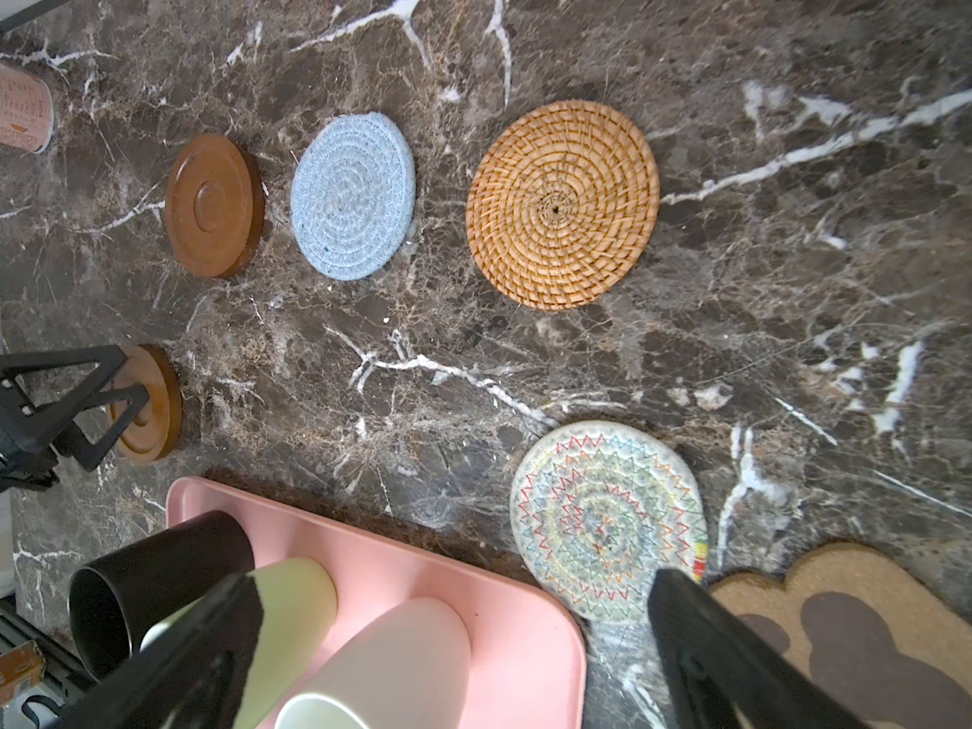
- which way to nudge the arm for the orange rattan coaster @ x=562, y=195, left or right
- right
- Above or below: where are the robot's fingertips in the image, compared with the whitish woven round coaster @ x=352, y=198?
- below
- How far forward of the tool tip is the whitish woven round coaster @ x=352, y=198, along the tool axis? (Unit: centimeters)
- 24.0 centimeters
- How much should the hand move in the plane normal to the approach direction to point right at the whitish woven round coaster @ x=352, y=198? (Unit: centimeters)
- left 7.3 centimeters and up 5.6 centimeters
